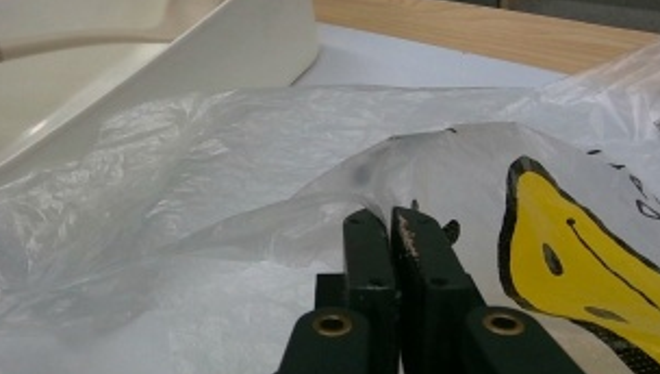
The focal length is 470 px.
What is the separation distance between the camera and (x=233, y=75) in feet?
1.000

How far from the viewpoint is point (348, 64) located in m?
0.373

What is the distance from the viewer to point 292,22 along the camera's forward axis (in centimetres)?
33.3

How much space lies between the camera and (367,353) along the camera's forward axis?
61 millimetres

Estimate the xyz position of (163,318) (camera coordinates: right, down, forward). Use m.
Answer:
(-0.088, 0.070, 0.250)

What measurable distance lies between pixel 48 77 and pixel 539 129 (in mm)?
385

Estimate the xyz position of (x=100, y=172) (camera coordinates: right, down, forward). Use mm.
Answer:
(-118, -7, 246)

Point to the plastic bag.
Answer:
(315, 164)

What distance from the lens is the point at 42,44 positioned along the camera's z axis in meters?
0.391

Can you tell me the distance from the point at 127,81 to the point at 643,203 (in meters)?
0.266

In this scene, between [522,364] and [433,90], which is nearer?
[522,364]

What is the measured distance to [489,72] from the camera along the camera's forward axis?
0.335 metres

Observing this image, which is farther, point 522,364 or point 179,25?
point 179,25

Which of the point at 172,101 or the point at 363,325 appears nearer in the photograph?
the point at 363,325

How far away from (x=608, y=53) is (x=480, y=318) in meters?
0.359

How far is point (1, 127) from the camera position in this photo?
383 millimetres

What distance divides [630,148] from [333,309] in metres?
0.256

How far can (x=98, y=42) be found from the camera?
0.425 meters
